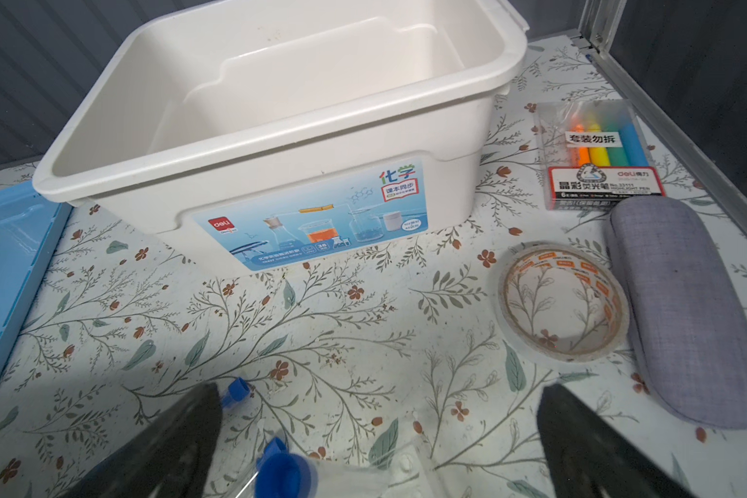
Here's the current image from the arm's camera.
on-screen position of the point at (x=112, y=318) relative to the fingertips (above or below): above
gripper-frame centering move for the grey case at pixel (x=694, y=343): 20.3 cm to the right, then 7.5 cm down
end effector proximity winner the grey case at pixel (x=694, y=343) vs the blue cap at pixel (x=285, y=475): the blue cap
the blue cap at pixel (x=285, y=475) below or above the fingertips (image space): below
